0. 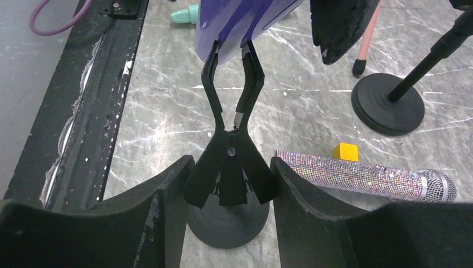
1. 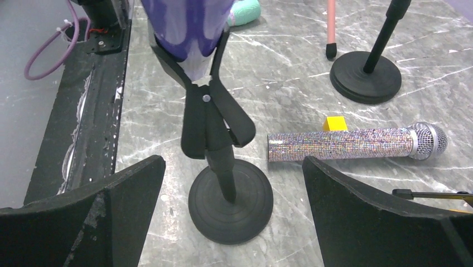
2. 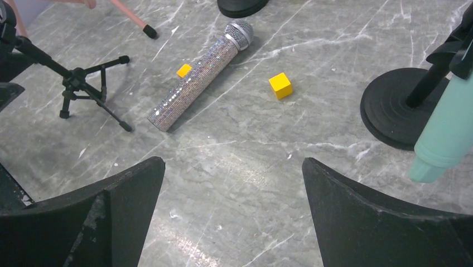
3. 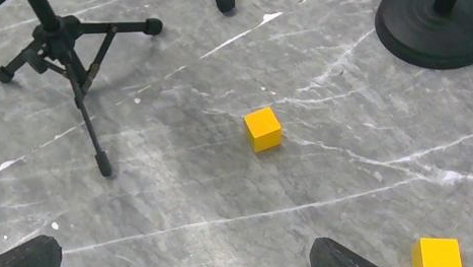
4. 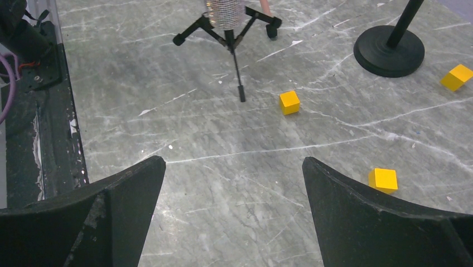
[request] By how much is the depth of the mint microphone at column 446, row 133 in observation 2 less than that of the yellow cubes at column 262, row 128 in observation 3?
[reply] 18.9 cm
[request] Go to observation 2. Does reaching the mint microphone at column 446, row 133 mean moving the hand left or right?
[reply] right
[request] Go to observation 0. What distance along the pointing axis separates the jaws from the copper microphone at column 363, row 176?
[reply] approx. 7.3 cm
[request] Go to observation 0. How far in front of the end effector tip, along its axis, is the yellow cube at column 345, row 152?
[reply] approx. 11.2 cm
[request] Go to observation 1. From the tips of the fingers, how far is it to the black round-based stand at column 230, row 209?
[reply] approx. 17.6 cm
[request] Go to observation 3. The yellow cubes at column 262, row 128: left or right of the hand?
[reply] right
